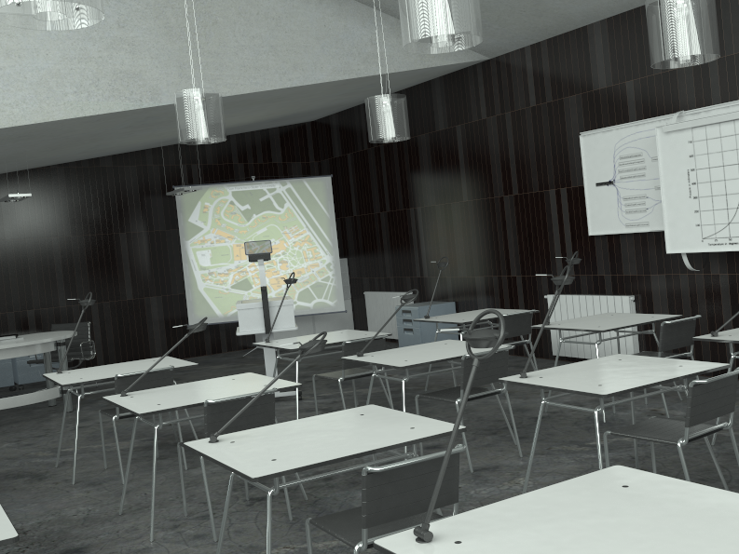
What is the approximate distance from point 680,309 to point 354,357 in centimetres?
336

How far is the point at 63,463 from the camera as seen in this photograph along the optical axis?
19.3 ft

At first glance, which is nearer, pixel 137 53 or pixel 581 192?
pixel 137 53

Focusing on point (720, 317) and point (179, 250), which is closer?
point (720, 317)

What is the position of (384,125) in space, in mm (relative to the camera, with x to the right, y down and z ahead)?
(125, -1273, 6894)

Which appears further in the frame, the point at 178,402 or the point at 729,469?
the point at 729,469

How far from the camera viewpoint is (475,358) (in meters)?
2.12

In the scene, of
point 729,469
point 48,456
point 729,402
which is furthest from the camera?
point 48,456

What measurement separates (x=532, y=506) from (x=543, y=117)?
6.62 m

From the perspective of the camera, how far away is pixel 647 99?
7271 millimetres

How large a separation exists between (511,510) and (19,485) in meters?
4.20

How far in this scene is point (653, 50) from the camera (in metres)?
4.56

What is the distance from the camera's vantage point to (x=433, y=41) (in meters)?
3.65

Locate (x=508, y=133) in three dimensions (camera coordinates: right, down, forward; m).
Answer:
(1.48, -1.53, 8.80)

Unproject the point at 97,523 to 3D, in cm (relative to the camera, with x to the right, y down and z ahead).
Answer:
(-147, 133, 449)

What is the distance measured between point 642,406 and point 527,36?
156 inches

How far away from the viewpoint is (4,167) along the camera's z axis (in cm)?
928

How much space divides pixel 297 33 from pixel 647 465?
16.4 feet

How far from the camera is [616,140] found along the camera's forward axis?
755 centimetres

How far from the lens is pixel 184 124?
19.7ft

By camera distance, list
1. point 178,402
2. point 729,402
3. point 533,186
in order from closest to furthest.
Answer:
point 729,402 < point 178,402 < point 533,186

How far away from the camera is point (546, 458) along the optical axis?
16.5 feet

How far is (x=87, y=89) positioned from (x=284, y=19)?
6.56ft
